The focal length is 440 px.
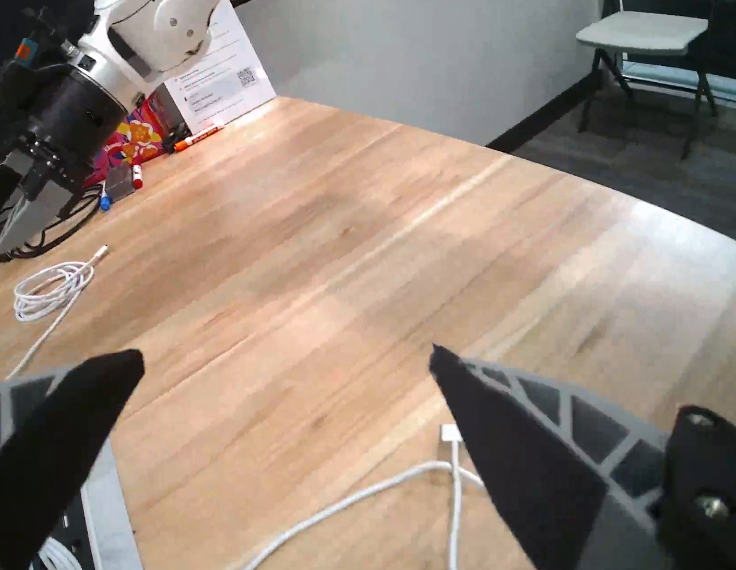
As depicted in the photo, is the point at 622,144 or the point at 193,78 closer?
the point at 193,78

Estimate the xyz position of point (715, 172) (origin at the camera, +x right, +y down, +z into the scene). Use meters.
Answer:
(1.278, -0.382, 1.514)

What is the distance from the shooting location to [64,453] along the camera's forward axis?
0.073m

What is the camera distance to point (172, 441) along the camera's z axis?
0.324m

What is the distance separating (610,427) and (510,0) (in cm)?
188.7

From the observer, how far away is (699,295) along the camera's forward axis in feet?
1.022

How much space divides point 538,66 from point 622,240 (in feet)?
5.788

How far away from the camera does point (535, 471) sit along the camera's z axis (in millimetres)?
79

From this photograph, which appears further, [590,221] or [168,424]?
[590,221]

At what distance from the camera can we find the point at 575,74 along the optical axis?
6.535 ft

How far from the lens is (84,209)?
0.747 m

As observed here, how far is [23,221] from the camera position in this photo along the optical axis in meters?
0.292

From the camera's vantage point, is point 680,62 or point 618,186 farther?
point 680,62

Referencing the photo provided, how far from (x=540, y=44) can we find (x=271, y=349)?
6.271 ft

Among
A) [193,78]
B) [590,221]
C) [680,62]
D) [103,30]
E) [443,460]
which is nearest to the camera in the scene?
[443,460]

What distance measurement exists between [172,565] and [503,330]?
27.6cm

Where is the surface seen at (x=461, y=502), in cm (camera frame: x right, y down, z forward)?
(5.5, 12.3, 25.5)

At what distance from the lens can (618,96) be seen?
2062mm

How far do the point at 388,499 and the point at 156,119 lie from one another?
2.856ft

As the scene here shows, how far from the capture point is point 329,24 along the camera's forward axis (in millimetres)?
1158

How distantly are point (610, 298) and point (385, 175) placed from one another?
298 mm

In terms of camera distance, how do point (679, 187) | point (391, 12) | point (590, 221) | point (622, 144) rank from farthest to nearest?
point (622, 144) > point (679, 187) > point (391, 12) > point (590, 221)

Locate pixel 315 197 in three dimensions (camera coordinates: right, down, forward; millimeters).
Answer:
(-62, -110, 547)
